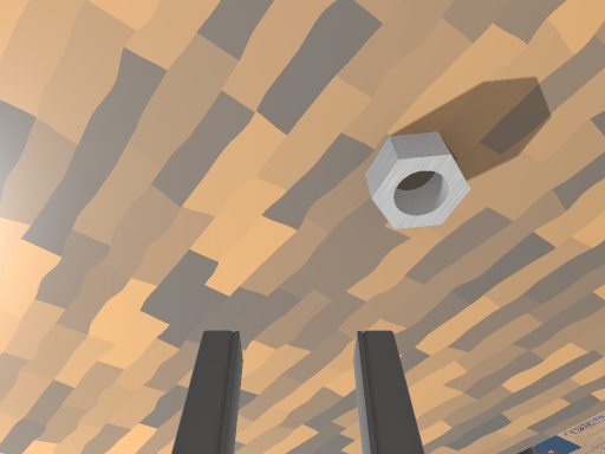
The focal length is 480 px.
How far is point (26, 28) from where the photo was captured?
12.0 cm

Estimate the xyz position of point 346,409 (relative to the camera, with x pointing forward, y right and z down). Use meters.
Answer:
(0.244, 0.023, 0.093)

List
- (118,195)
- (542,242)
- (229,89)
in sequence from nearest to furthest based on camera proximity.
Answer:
(229,89), (118,195), (542,242)

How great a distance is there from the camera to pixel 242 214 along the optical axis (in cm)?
16.1

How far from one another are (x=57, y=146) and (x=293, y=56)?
0.245 ft

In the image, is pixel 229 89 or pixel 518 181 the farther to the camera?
pixel 518 181

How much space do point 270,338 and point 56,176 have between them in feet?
0.34

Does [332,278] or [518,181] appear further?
[332,278]

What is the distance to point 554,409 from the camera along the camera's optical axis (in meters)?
0.26

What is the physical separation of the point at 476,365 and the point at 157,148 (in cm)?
17.5

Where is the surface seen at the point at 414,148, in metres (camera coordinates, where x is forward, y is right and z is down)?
(0.138, 0.032, -0.023)

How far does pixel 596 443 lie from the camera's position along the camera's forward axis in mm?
1864

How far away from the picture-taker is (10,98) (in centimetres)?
13.1

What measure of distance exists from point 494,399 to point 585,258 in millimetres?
99

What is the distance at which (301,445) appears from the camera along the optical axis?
0.872 feet

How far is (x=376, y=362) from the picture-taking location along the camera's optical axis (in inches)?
3.88

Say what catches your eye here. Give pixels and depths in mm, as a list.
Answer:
- nut (421, 199): 153 mm

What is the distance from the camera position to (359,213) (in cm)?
16.4
